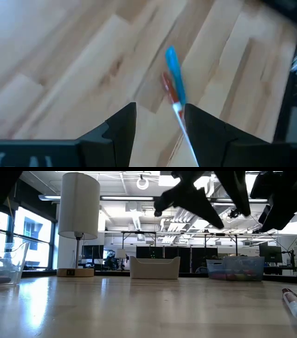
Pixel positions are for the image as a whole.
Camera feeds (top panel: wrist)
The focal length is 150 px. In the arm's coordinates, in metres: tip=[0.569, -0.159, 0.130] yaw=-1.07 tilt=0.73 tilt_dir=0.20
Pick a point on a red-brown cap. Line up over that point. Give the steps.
Red-brown cap: at (172, 94)
Where the gripper would land: (138, 124)
Offset right in the image ~ 0.047 m
Offset up in the image ~ 0.040 m
Image right, in the arm's axes = (cos(yaw), sin(yaw)) = (cos(-1.07), sin(-1.07)) = (0.480, -0.877)
Image up, in the arm's axes = (-sin(yaw), cos(yaw)) = (0.877, 0.480)
Move = offset right * image right + offset up * image up = 0.047 * (0.480, -0.877) + 0.040 * (0.877, 0.480) = (0.058, -0.022) m
Goal = tip + move = (0.569, -0.159) + (0.058, -0.022) = (0.627, -0.181) m
Length of the move = sqrt(0.058**2 + (-0.022)**2) = 0.062 m
Already lined up (within 0.02 m)? 0.062 >= 0.02, so no
